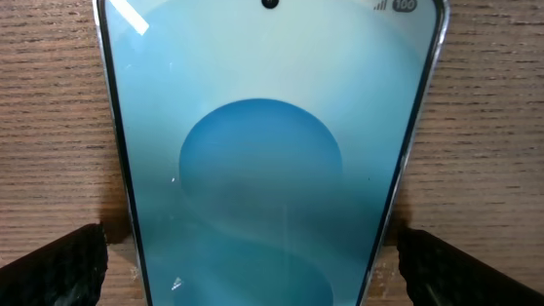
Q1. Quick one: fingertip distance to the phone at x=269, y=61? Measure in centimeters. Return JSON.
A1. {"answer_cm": 5.5}

